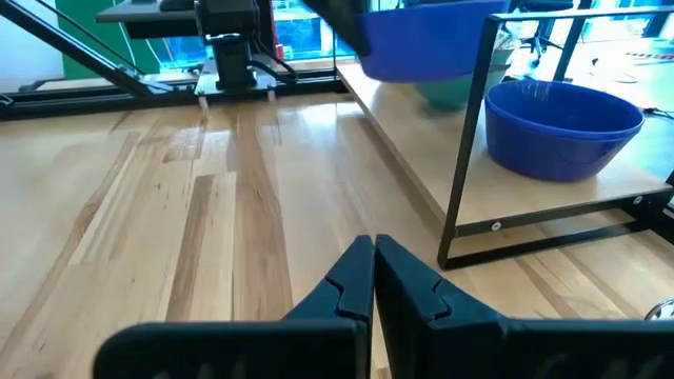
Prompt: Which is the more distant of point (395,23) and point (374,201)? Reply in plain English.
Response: The farther one is point (374,201).

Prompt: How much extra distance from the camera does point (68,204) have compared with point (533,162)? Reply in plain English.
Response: Point (68,204) is 6.1 cm farther back.

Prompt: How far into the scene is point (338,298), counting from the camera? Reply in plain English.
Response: Roughly 6.5 cm.

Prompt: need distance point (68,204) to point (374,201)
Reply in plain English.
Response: roughly 30.4 cm

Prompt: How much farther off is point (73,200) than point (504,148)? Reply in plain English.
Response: It's 4.9 cm farther away.

